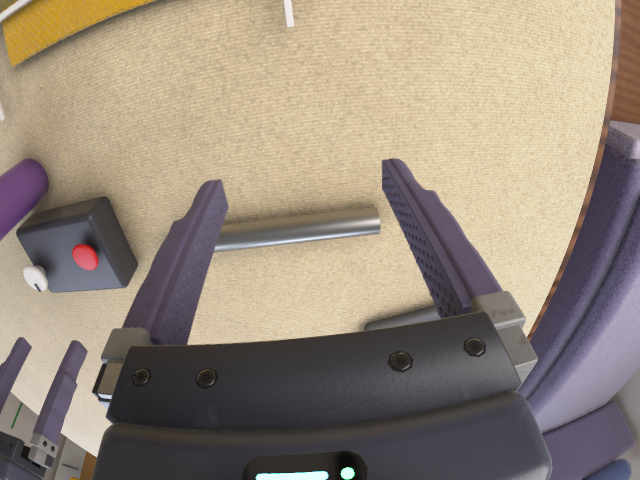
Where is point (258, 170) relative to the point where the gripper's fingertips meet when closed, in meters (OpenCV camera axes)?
(-0.055, -0.043, 0.168)

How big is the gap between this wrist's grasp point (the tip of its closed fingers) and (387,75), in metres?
0.188

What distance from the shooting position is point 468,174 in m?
0.349

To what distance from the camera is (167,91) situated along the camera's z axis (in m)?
0.276

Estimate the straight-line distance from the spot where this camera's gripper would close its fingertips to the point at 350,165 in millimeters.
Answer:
183

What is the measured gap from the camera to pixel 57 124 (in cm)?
27.5

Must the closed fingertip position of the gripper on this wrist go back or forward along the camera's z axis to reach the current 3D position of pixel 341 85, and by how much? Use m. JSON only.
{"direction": "forward", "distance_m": 0.122}

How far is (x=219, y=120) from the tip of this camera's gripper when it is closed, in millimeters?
184

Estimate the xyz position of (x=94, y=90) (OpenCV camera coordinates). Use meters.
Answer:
(-0.234, -0.155, 0.262)

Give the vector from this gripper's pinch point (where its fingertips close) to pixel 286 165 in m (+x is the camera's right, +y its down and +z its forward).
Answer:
(-0.026, -0.047, 0.167)

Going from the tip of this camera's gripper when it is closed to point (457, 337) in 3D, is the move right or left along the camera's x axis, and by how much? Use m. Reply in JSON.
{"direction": "right", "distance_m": 0.036}

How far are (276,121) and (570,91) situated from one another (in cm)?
34.7

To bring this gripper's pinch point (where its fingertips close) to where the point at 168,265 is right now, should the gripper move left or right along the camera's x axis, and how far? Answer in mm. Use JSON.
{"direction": "left", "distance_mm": 43}

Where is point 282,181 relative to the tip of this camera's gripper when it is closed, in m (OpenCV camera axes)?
(-0.031, -0.033, 0.177)

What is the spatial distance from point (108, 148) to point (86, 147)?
1.22 inches

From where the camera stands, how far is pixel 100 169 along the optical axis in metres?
0.314

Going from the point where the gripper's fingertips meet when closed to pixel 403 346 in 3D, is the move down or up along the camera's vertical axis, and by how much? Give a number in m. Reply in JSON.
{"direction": "down", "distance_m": 0.049}

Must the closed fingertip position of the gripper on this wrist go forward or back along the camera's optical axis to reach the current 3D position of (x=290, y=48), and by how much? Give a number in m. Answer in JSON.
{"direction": "forward", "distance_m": 0.099}

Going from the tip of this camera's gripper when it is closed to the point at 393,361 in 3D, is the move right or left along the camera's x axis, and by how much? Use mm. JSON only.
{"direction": "right", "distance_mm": 22}

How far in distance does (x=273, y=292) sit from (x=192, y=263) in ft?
1.082
